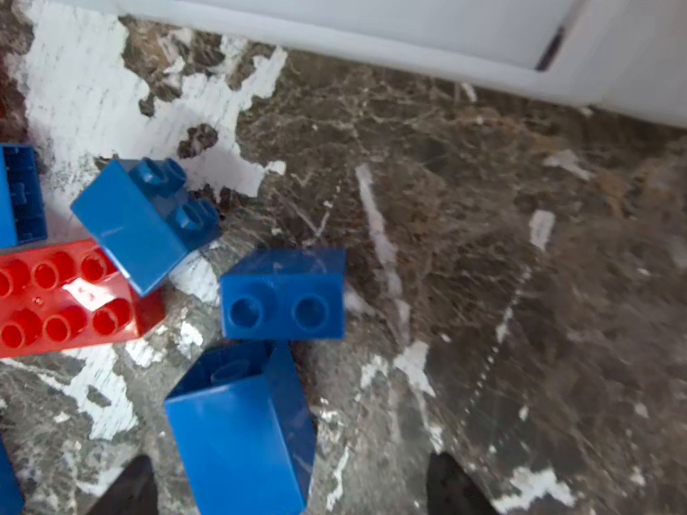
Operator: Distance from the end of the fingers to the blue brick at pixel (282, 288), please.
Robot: roughly 1.6 in
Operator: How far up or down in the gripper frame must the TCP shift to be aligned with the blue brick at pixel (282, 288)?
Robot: up: 1.0 in
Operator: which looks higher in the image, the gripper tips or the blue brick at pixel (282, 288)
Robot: the blue brick at pixel (282, 288)
